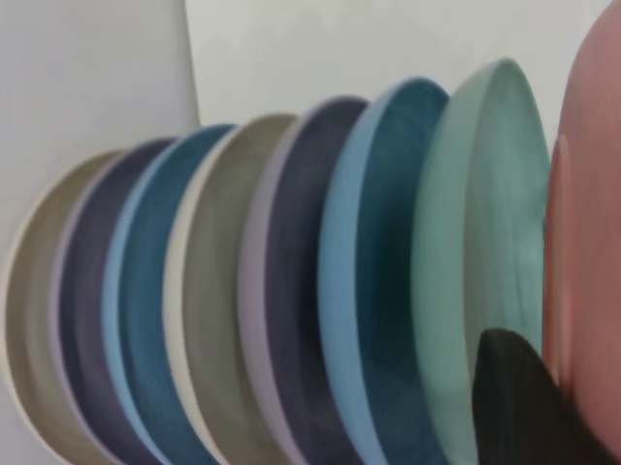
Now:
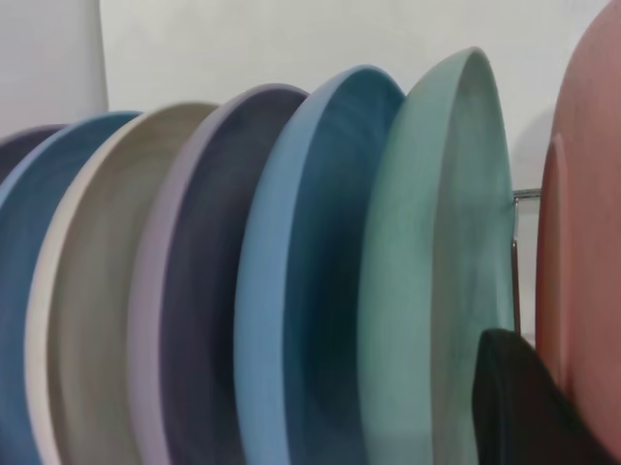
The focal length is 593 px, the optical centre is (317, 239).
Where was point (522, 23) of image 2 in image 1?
[565, 28]
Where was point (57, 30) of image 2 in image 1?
[158, 52]
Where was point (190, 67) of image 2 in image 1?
[271, 79]
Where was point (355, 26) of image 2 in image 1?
[414, 37]
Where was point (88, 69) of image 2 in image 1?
[185, 85]
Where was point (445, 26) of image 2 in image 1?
[496, 33]
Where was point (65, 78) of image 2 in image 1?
[165, 94]
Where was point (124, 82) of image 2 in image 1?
[215, 95]
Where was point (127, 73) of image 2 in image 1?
[217, 87]
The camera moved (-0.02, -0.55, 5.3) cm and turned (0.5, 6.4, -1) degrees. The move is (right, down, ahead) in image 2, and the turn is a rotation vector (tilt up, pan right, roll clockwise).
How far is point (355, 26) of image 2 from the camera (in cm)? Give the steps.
Same point in image 1: (414, 37)
Lens distortion: small
Without the rotation = (414, 37) rotated by (-0.5, -6.4, 1) degrees = (350, 46)
Shift in y = 46 - 26 = 20 px
Pixels from centre = 46 - 239 = -193 px
Depth = (focal length * move down - pixels from centre * move ahead) / shift = (593 * (-0.55) - (-193) * 5.3) / 20 = (-326.15 - (-1022.9)) / 20 = 696.75 / 20 = 34.8 cm
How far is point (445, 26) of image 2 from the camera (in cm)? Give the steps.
Same point in image 1: (496, 33)
Lens distortion: small
Without the rotation = (496, 33) rotated by (-0.5, -6.4, 1) degrees = (429, 47)
Shift in y = 47 - 26 = 21 px
Pixels from centre = 47 - 239 = -192 px
Depth = (focal length * move down - pixels from centre * move ahead) / shift = (593 * (-0.55) - (-192) * 5.3) / 21 = (-326.15 - (-1017.6)) / 21 = 691.45 / 21 = 32.9 cm
